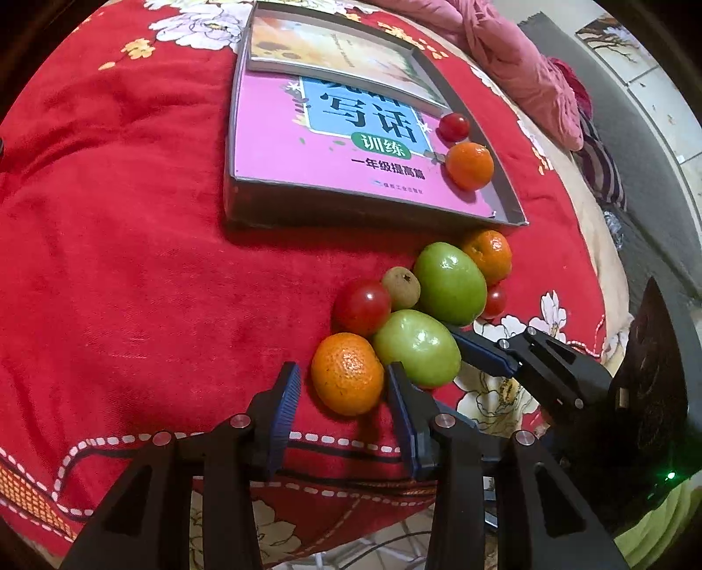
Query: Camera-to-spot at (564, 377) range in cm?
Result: 11.8 cm
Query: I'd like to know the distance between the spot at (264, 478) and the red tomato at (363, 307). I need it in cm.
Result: 8.2 cm
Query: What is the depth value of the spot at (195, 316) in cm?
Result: 10.1 cm
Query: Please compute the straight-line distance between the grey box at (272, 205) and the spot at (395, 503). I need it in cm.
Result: 18.1 cm
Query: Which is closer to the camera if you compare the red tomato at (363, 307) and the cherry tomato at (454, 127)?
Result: the red tomato
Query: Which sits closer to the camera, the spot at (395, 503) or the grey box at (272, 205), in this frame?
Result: the grey box at (272, 205)
